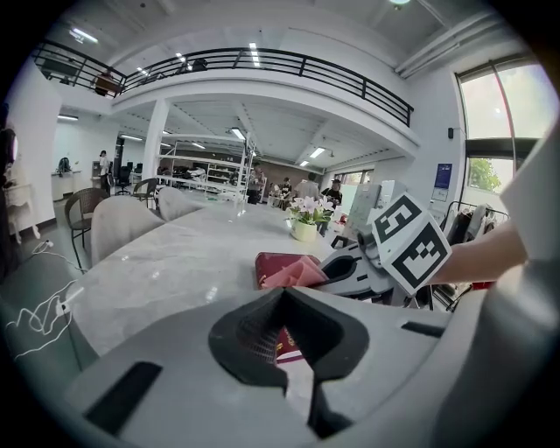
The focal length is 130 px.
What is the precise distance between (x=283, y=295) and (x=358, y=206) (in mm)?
3729

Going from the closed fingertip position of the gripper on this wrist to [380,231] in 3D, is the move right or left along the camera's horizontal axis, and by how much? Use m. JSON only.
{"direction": "right", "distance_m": 0.106}

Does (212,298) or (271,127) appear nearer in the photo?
(212,298)

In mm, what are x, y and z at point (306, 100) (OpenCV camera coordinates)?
(433, -2002, 1681)

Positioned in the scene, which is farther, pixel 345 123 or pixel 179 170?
pixel 179 170

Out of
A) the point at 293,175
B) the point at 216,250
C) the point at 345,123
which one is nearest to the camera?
the point at 216,250

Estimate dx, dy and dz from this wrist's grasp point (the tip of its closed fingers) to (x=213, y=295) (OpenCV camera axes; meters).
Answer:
(-0.130, 0.080, 0.098)

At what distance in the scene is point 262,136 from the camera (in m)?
3.973

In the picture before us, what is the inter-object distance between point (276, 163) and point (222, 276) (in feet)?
16.247

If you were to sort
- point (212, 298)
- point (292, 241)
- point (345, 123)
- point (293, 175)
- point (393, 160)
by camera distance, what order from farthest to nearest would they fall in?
1. point (293, 175)
2. point (393, 160)
3. point (345, 123)
4. point (292, 241)
5. point (212, 298)

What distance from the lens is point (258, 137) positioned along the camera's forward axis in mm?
4102

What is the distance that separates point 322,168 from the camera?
5179 mm

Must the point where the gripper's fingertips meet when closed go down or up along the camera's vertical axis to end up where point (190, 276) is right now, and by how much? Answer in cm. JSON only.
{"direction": "down", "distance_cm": 5.8}

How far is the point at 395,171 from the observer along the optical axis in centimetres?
248.1

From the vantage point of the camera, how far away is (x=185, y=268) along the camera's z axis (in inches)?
9.78

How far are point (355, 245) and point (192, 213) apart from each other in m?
0.669

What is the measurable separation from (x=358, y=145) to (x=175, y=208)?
4.170 metres

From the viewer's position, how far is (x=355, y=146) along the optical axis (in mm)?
3133

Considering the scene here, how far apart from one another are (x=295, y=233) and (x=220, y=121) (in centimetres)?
439.0

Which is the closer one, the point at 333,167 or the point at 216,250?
the point at 216,250

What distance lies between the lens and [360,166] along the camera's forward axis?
3811mm

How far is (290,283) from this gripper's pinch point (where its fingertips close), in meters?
0.077

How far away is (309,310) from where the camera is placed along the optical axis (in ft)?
0.241

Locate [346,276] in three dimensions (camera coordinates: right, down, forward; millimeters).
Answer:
(86, 70, 155)

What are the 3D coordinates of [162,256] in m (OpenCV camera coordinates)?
(-0.283, 0.083, 0.250)

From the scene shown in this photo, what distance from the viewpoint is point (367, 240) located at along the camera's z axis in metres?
0.149

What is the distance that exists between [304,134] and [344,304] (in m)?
4.161
